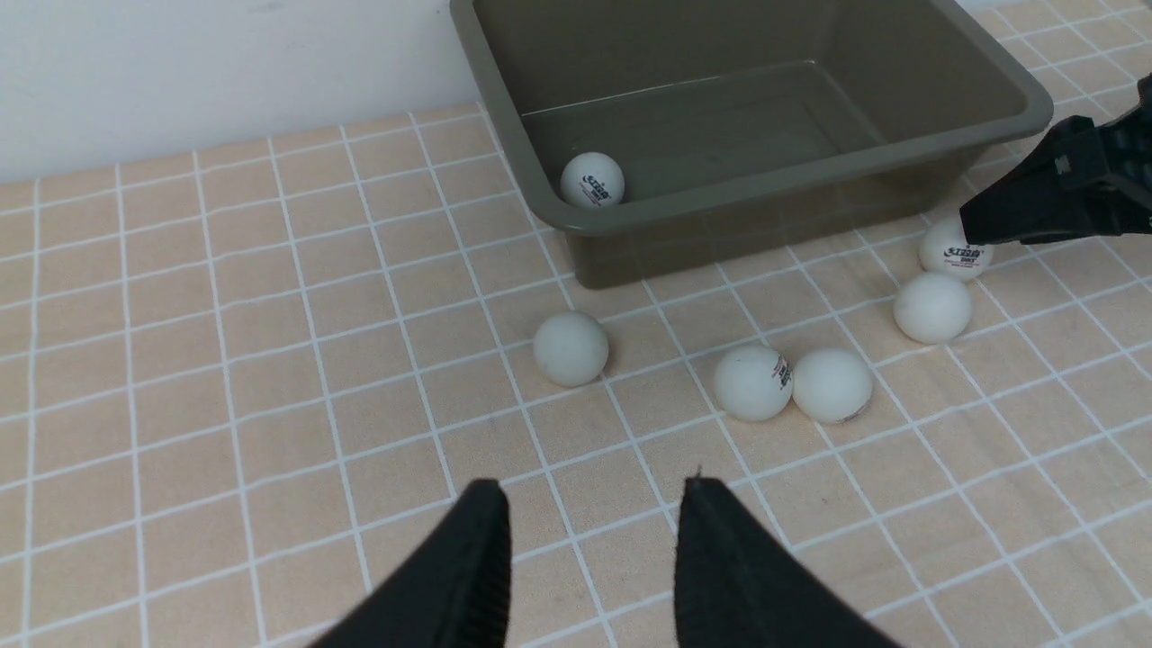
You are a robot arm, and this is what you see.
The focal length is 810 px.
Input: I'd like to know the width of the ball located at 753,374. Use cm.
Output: about 3.9 cm
